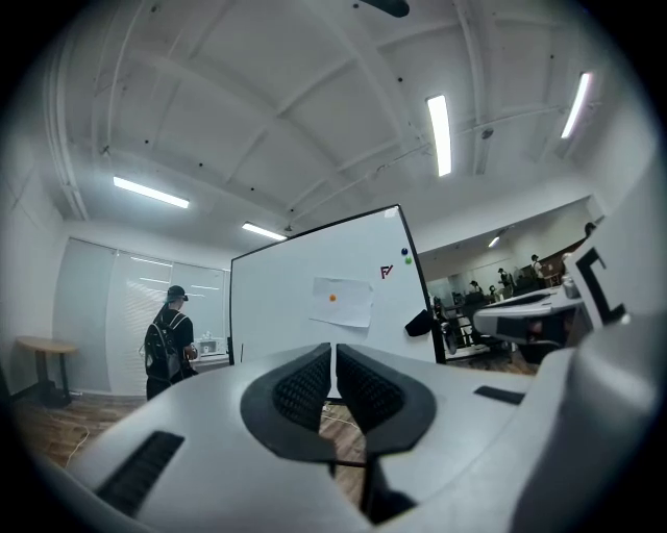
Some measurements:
Operator: depth of point column 216, row 197
Don't use digits.
Robot: two hundred sixty-three centimetres
Operator: How far away from the viewer does point column 199, row 185 sit? Don't use digits.
Robot: two hundred twenty-four centimetres
Operator: Could you estimate how far point column 206, row 163 is from the camera? Don't use digits.
Robot: two hundred four centimetres
